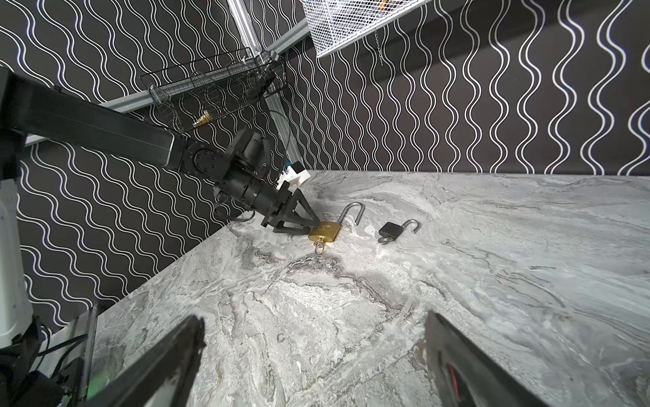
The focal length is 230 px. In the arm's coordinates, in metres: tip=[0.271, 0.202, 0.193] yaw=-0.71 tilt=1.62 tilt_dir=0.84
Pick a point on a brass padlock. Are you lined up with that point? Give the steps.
Brass padlock: pixel (323, 235)
Spot straight below the gripper: below the picture
Error right in the picture ≈ -0.029 m
Error up in the picture ≈ 0.327 m
Picture right, in the arm's axes = (cos(yaw), sin(yaw)) = (cos(-0.71), sin(-0.71)) = (0.758, -0.652)
Picture up, in the arm's axes = (-sin(yaw), cos(yaw)) = (0.652, 0.758)
Move = error right · picture right + error up · picture up = -0.029 · (0.758, -0.652) + 0.327 · (0.652, 0.758) = (0.191, 0.267) m
Goal = tip + move = (0.271, 0.202) + (0.191, 0.267) = (0.462, 0.469) m
Length of the move = √(0.191² + 0.267²) = 0.328 m
Lined up (within 0.02 m)? 0.328 ≥ 0.02, so no
